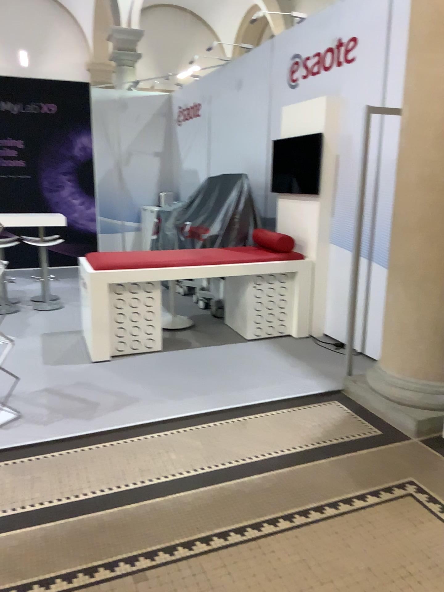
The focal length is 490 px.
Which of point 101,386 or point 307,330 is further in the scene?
point 307,330

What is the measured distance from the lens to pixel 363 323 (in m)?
3.47

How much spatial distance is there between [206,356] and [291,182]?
1813mm

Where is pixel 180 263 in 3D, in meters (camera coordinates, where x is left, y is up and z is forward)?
(0.35, 0.23, 4.28)

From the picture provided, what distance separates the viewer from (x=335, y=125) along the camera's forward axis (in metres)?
4.25

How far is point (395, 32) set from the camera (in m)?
3.57

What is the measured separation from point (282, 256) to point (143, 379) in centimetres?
172

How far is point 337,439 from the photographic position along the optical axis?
286 centimetres

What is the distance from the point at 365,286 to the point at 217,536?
6.84 feet

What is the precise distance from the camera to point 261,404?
130 inches

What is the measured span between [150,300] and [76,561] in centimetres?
252

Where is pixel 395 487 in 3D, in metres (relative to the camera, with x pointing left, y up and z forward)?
(-0.85, -0.97, 2.40)

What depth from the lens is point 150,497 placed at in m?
2.32

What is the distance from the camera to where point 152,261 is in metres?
4.30

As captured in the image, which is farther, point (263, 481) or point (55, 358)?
point (55, 358)

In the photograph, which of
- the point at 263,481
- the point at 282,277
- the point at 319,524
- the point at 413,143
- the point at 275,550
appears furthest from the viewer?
the point at 282,277

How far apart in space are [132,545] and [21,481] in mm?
758

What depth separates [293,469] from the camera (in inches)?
101

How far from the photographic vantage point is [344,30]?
4.16 m

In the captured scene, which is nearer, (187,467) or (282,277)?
(187,467)

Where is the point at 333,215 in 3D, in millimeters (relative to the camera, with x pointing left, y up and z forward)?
(-1004, 668, 4406)

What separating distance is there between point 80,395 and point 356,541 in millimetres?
2052

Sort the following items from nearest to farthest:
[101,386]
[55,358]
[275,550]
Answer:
1. [275,550]
2. [101,386]
3. [55,358]
